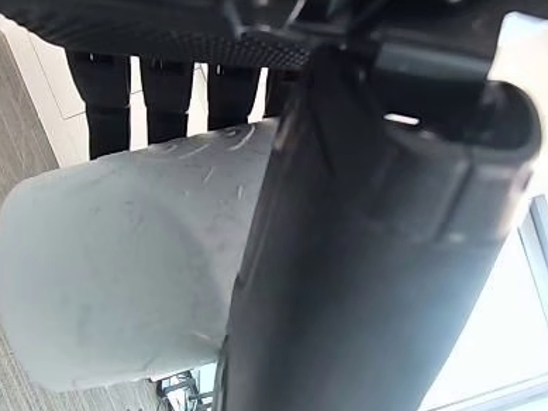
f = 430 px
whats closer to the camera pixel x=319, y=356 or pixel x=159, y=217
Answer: Pixel x=319, y=356 is closer.
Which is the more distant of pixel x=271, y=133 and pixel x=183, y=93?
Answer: My answer is pixel x=183, y=93.
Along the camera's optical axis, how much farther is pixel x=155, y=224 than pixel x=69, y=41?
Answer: Something like 2.4 centimetres.
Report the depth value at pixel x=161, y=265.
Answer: Somewhere near 9.2 centimetres.
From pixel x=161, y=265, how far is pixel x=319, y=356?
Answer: Estimated: 4.6 centimetres.
